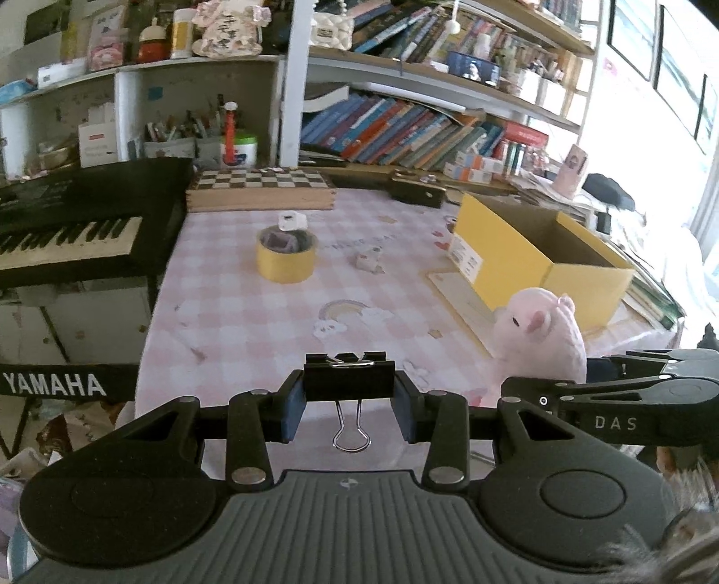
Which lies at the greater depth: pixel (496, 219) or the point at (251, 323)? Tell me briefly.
Looks like pixel (496, 219).
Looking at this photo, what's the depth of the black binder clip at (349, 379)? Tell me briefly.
That's 13.9 centimeters.
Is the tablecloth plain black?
No, it's pink and white.
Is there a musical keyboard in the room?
Yes, there is a black Yamaha keyboard on the left.
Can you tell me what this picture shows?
A black gripper holds a binder clip in front of a table with a checkered cloth, with a yellow box, a tape roll, a keyboard and shelves of books around it.
